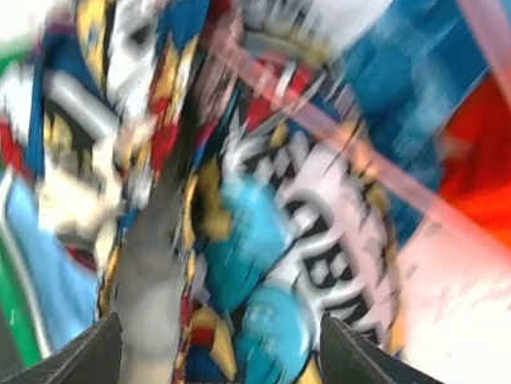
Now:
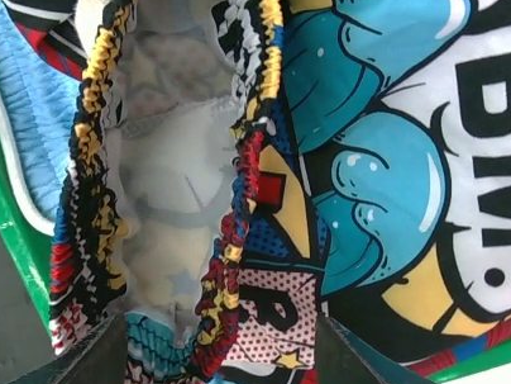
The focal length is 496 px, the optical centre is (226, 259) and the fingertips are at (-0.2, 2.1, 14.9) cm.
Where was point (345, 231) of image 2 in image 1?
[256, 358]
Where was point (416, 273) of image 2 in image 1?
[301, 382]
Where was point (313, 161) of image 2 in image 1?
[233, 314]
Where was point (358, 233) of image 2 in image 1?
[264, 359]
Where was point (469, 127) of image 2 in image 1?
[313, 283]
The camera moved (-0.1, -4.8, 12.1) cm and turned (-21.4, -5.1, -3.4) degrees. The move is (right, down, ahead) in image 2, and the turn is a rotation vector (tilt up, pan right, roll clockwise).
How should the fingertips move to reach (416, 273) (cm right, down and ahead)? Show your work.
Match in image 1: (301, 382)
Lens distortion: small
Corrected for the turn = (301, 382) rotated by (21.4, 5.1, 3.4) degrees = (343, 200)
Disparity in x = 343 - 416 = -73 px
Pixels from centre = 343 - 226 = 117 px
Depth = (focal length · move right - pixels from centre · move ahead) / disparity = (496 · (-0.1) - 117 · 12.1) / (-73) = (-49.6 - 1415.7) / (-73) = -1465.3 / (-73) = 20.1 cm
Right of the camera = (x - centre x) · depth / focal length = (416 - 226) · 20.1 / 496 = 7.7 cm
Down from the camera = (y - centre y) · depth / focal length = (273 - 259) · 20.1 / 496 = 0.6 cm
From the fingertips = (right, down, depth) - fingertips = (7.7, 0.6, 20.1) - (-0.2, 2.1, 14.9) = (7.9, -1.5, 5.2) cm
Would the fingertips close on that exact spot? no
